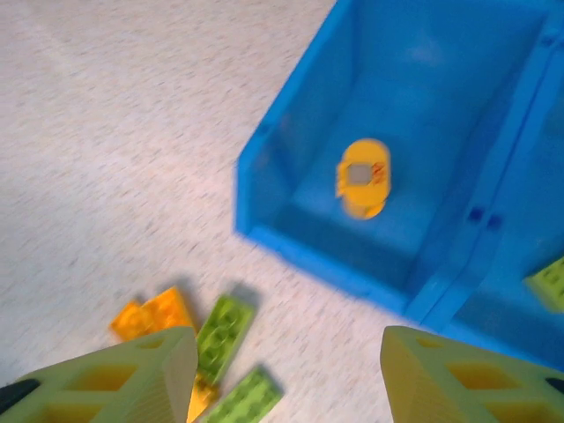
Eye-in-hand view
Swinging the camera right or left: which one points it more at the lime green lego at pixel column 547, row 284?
Right.

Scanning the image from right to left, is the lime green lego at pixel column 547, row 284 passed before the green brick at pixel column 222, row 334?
Yes.

